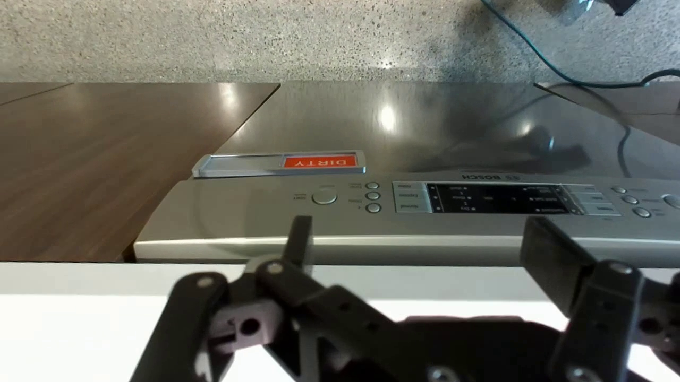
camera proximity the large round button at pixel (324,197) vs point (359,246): point (359,246)
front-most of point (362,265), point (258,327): point (258,327)
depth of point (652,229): 28.4 centimetres
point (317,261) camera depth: 29.2 centimetres
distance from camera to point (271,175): 39.2 centimetres
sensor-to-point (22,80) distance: 106.4 centimetres
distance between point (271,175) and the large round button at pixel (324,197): 8.4 centimetres
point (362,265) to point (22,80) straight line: 122.9 centimetres
